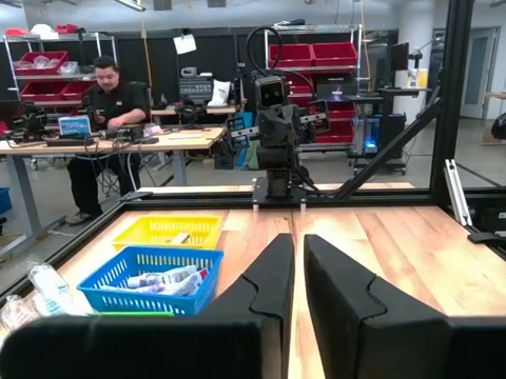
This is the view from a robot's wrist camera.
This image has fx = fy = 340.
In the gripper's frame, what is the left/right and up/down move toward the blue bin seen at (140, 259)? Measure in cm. left by 20.0 centimetres and down by 20.9 centimetres
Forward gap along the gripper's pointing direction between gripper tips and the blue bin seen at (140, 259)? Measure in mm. 342 millimetres
